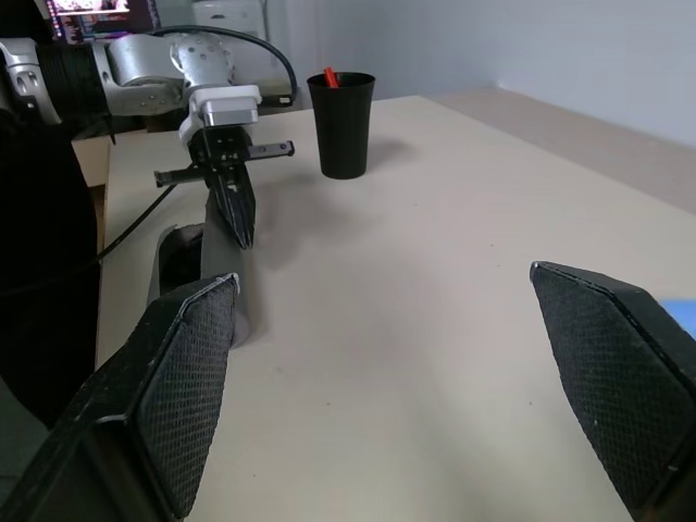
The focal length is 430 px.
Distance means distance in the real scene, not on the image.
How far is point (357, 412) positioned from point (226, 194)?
21.1cm

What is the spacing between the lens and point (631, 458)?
2.65 inches

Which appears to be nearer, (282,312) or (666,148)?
(282,312)

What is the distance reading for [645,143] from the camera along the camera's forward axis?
64.4 cm

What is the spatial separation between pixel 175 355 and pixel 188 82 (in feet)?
1.180

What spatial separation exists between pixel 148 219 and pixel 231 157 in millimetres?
171

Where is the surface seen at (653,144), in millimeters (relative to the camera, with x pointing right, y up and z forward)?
(456, 172, 631)

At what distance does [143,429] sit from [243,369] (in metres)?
0.251

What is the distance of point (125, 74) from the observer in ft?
1.160

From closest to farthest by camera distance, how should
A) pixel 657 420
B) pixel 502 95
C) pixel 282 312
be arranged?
pixel 657 420
pixel 282 312
pixel 502 95

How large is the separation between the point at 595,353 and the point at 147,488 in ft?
0.249

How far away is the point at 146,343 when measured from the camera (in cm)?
6.7

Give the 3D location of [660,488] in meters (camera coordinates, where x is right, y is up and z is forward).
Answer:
(0.045, -0.033, 0.061)

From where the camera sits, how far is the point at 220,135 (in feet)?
1.185

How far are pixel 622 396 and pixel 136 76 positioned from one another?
1.301 ft

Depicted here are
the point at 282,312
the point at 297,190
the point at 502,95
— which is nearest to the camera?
the point at 282,312

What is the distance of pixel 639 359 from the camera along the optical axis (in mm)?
65

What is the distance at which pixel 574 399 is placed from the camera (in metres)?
0.084

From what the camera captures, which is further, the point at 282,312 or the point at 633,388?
the point at 282,312

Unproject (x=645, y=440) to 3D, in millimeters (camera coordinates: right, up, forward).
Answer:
(45, -27, 64)

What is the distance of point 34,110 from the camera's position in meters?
0.344

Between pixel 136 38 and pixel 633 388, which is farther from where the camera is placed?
pixel 136 38

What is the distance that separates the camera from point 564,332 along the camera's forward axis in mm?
87
